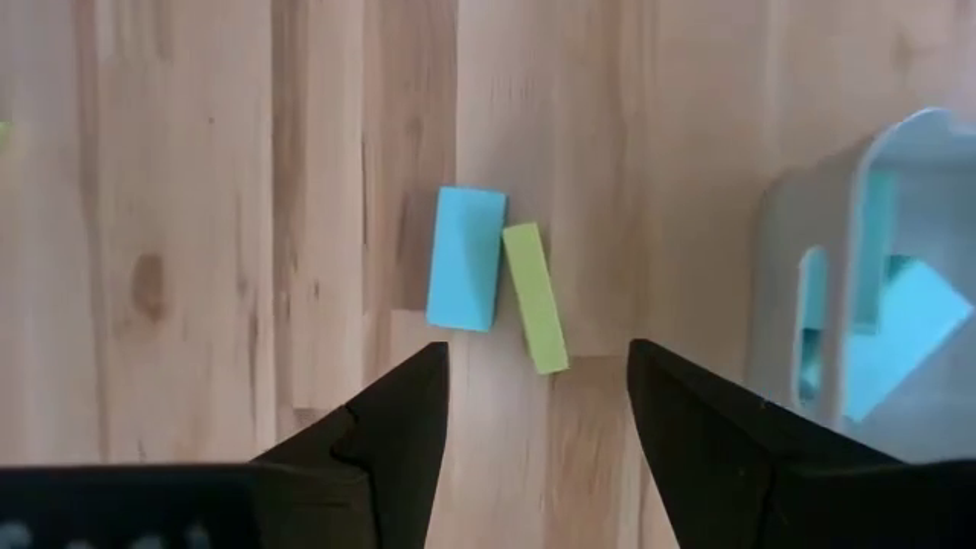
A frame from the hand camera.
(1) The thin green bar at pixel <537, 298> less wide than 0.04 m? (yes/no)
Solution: yes
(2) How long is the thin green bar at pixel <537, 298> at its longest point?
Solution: approximately 0.062 m
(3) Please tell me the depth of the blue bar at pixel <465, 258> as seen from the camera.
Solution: approximately 0.215 m
